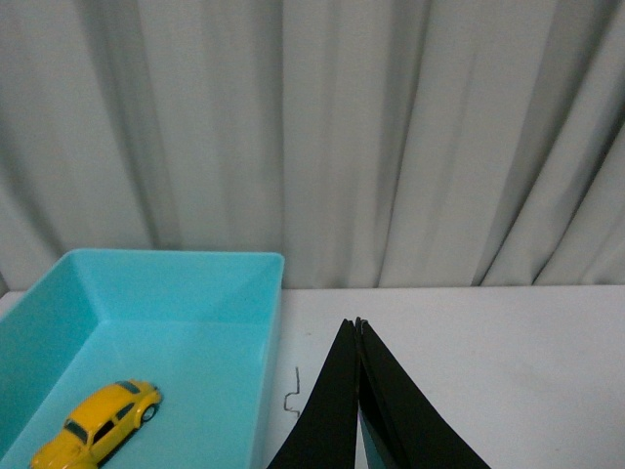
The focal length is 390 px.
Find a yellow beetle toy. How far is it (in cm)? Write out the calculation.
Location: (98, 425)
Edges: (74, 408), (114, 450)
Span in pixels = sqrt((114 - 74)^2 + (450 - 408)^2) = 58 px
Physical span ≈ 4.9 cm
Depth = focal length * physical span / span in pixels = 390 * 4.9 / 58 = 32.9 cm
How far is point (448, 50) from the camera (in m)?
0.35
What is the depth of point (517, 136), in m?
0.40
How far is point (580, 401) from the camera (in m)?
0.40
